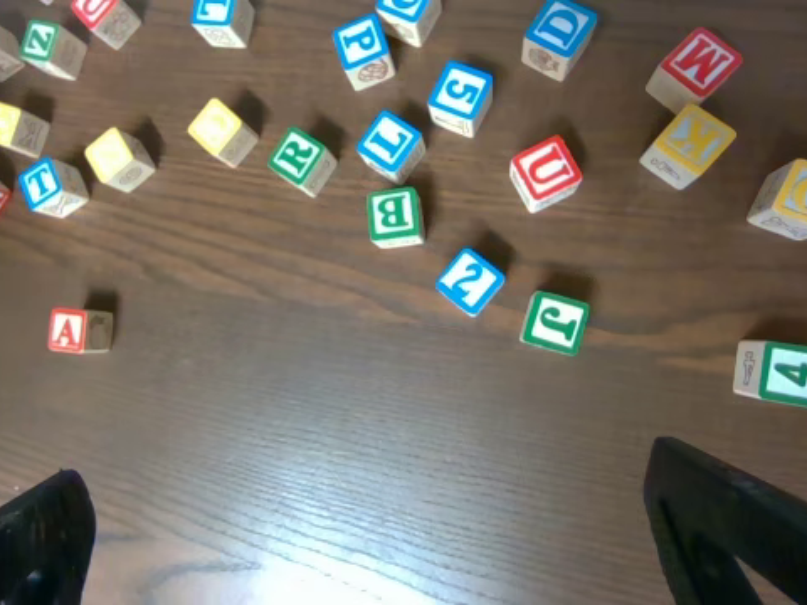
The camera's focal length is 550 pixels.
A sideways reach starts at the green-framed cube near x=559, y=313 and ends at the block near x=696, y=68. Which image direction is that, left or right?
Right.

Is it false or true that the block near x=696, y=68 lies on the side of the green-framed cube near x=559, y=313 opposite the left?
True.

